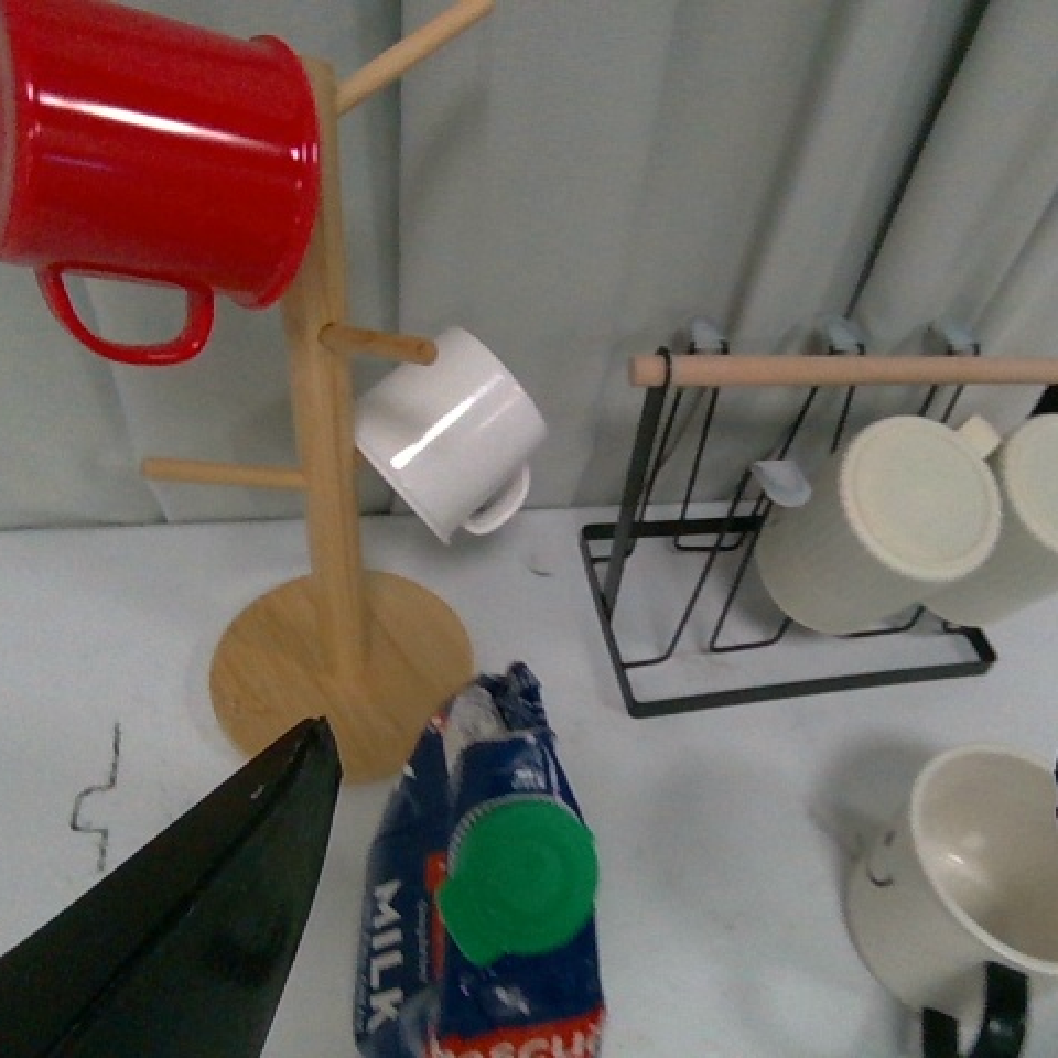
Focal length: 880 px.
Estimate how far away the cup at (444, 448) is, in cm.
35.5
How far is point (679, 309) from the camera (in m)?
0.441
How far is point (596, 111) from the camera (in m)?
0.339
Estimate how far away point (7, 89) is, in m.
0.196
